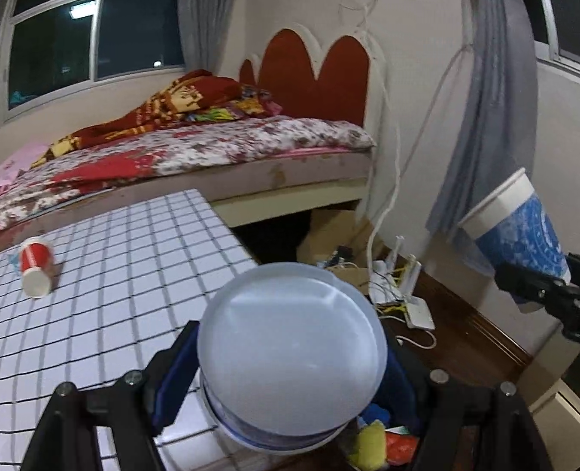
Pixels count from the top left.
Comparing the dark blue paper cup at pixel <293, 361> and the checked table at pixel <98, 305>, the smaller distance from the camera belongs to the dark blue paper cup.
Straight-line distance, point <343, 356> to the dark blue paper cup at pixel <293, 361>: 0.018 meters.
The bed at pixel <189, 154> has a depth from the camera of 0.635 meters.
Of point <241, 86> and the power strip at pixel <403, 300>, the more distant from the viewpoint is point <241, 86>.
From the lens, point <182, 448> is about 0.138 meters away.
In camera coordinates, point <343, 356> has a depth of 0.083 meters.
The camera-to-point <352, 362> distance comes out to 0.081 meters.
